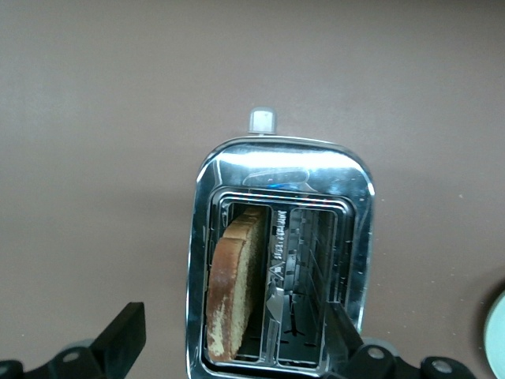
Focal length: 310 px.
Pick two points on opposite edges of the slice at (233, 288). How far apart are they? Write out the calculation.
Actual size ~ 11.6 cm
Opposite edges: (227, 360), (241, 215)
Size in pixels = sqrt((241 - 227)**2 + (360 - 215)**2) = 146 px
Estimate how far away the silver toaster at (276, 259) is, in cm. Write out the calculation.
Actual size ~ 15.0 cm
Opposite edges: (189, 254), (368, 265)
Size in pixels = sqrt((368 - 189)**2 + (265 - 254)**2) = 179 px
Depth = focal length * actual size / size in pixels = 310 * 15.0 / 179 = 26.0 cm
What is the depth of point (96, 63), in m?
0.433
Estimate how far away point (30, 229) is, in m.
0.465
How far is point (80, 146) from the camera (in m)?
0.447
